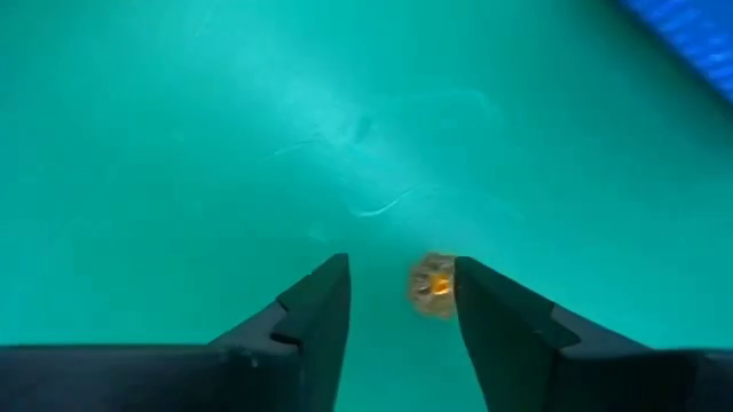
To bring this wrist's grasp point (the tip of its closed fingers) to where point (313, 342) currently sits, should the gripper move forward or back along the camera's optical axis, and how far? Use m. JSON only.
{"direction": "back", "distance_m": 0.045}

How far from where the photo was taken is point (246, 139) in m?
0.130

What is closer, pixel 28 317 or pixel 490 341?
pixel 490 341

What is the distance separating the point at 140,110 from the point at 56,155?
32 mm

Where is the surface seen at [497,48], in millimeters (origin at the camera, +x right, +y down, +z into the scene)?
(47, -60, 138)

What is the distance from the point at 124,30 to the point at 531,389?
16.3cm

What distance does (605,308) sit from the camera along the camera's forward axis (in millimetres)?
134

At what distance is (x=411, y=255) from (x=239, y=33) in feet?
0.330

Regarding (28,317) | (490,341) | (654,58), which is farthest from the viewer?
(654,58)

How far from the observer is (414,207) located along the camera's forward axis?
0.132 metres

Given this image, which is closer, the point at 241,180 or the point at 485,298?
the point at 485,298

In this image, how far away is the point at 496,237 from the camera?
0.133 meters

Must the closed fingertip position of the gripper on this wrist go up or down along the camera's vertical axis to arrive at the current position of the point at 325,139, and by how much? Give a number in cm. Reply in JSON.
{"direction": "up", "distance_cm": 4.3}

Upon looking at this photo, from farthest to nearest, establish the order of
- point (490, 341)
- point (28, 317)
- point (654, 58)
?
point (654, 58)
point (28, 317)
point (490, 341)

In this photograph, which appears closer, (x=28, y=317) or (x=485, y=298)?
(x=485, y=298)

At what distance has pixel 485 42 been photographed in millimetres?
138

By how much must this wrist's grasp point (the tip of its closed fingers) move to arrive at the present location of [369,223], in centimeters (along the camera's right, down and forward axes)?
(-1.1, -1.3, 2.2)

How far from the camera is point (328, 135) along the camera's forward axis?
132 mm

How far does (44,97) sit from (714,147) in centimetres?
24.6

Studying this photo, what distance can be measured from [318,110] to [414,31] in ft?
0.151

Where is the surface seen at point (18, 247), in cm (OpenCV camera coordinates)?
(-11.8, 1.3, 12.3)

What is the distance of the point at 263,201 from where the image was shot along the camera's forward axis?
0.129 meters

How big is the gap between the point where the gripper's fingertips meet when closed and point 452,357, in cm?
4.4

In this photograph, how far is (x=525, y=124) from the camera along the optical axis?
0.137 metres

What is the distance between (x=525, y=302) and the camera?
7.3cm

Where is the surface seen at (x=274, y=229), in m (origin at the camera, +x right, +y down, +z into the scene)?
(-0.034, 0.007, 0.129)

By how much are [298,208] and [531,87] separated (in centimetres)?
9.7
